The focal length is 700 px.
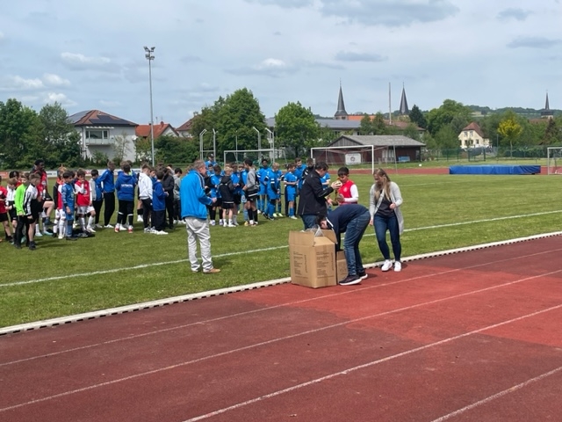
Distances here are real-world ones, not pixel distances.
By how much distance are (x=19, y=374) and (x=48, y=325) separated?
196cm

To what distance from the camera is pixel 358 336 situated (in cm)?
786

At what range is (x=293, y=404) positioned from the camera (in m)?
5.81

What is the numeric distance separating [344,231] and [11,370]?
5.86 meters

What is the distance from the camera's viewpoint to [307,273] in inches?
427

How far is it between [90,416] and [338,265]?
5909 mm

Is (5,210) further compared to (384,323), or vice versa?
(5,210)

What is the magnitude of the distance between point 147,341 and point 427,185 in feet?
112

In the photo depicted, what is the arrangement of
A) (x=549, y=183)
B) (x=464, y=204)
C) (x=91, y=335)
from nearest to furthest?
1. (x=91, y=335)
2. (x=464, y=204)
3. (x=549, y=183)

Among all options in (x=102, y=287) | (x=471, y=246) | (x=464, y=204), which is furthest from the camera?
(x=464, y=204)

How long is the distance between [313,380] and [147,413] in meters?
1.55

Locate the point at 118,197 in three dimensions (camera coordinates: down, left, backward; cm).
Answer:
(-37, 440, -1886)

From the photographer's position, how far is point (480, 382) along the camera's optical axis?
6191 millimetres

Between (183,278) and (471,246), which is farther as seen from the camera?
(471,246)

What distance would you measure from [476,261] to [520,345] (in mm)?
5641

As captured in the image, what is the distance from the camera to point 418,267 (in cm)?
1238

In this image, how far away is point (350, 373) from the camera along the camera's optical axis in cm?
657

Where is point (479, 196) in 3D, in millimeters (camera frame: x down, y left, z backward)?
(-614, -8386, -29594)

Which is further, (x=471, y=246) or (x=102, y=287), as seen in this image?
(x=471, y=246)

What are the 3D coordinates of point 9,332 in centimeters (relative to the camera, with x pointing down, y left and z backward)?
(149, 333, -857)

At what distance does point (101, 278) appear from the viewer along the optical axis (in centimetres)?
1187

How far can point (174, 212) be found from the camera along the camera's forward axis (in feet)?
67.8

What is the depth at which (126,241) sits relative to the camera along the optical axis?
55.5 feet
